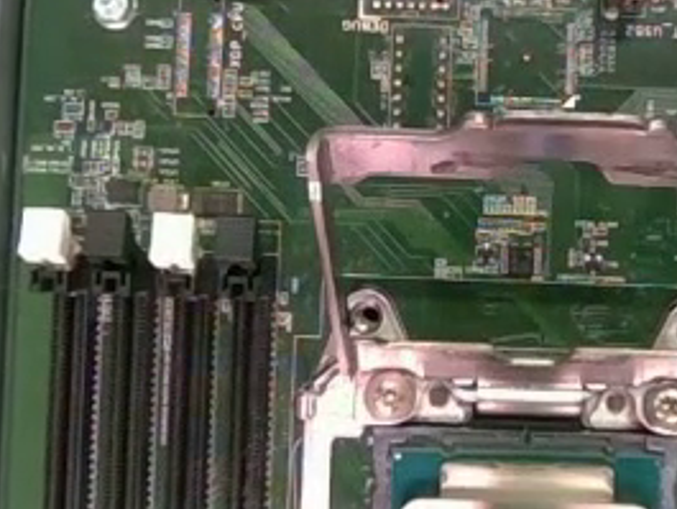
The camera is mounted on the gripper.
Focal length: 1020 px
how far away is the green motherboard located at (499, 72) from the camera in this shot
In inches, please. 6.8 in.
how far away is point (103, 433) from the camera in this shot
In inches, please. 7.1 in.
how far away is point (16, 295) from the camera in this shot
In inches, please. 7.1 in.
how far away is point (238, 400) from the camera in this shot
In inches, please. 7.0 in.
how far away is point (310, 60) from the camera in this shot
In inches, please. 6.9 in.
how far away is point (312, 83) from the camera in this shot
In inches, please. 6.9 in.
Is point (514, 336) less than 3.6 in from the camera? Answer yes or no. No.
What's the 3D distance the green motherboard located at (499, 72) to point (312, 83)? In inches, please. 1.3 in.
